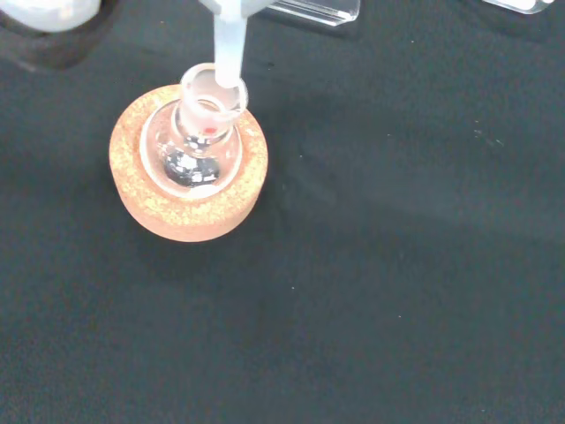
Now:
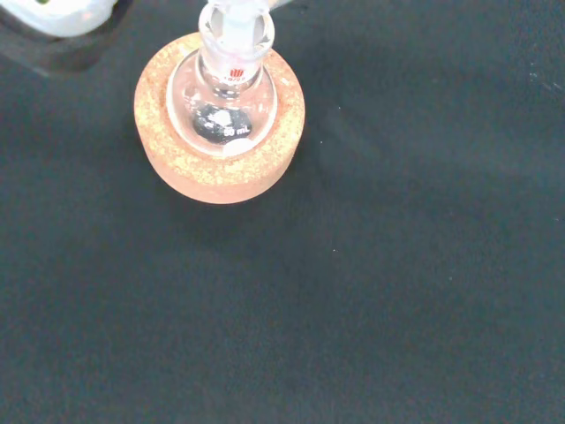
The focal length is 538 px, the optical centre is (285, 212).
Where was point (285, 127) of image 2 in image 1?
[249, 174]
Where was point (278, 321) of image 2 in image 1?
[238, 355]
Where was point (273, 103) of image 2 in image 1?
[238, 152]
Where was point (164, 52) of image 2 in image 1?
[139, 102]
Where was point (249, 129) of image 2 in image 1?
[215, 176]
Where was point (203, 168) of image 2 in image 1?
[172, 209]
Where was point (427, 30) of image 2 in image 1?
[383, 89]
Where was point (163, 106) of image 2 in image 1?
[137, 151]
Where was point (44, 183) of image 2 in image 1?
[21, 219]
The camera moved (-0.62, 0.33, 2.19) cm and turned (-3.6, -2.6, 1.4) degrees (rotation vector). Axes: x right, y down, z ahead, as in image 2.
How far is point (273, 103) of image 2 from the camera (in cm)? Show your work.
Same point in image 1: (238, 152)
Lens distortion: small
Corrected for the turn = (238, 152) rotated by (3.6, 2.6, -1.4) degrees = (260, 119)
Shift in y = 119 − 103 = 16 px
Pixels from centre = 119 − 212 = -93 px
Depth = (focal length × move down − pixels from centre × move ahead) / shift = (538 × 0.33 − (-93) × 2.19) / 16 = (177.54 − (-203.67)) / 16 = 381.21 / 16 = 23.8 cm
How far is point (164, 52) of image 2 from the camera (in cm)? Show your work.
Same point in image 1: (139, 102)
Lens distortion: small
Corrected for the turn = (139, 102) rotated by (3.6, 2.6, -1.4) degrees = (160, 71)
Shift in y = 71 − 52 = 19 px
Pixels from centre = 71 − 212 = -141 px
Depth = (focal length × move down − pixels from centre × move ahead) / shift = (538 × 0.33 − (-141) × 2.19) / 19 = (177.54 − (-308.79)) / 19 = 486.33 / 19 = 25.6 cm
